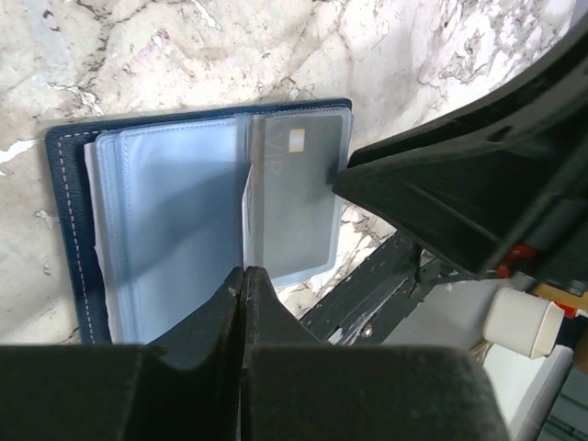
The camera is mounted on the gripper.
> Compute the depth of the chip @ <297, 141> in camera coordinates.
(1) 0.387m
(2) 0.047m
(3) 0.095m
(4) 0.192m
(4)
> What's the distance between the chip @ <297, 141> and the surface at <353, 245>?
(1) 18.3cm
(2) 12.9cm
(2)
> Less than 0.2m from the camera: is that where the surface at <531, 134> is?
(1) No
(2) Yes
(2)
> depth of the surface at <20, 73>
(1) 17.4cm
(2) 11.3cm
(2)
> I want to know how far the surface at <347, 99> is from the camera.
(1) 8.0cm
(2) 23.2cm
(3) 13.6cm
(2)
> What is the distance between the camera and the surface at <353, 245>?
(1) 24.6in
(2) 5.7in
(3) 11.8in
(3)
